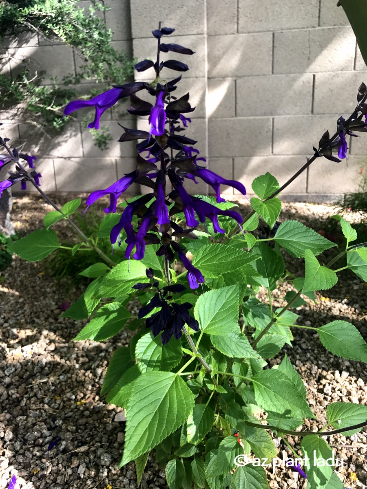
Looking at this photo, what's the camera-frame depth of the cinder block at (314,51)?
2.46 meters.
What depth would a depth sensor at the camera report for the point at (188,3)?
2.40 meters.
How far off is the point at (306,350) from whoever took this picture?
1.44 meters.
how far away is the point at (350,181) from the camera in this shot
2.68 meters.
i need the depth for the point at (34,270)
1.99 meters.
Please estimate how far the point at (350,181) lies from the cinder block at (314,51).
0.69 meters.
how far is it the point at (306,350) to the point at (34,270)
1.12 meters.
